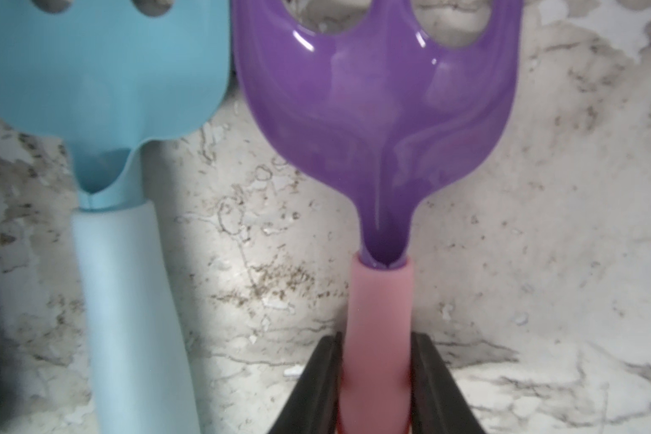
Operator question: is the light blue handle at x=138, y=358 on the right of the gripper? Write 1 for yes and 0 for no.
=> 0
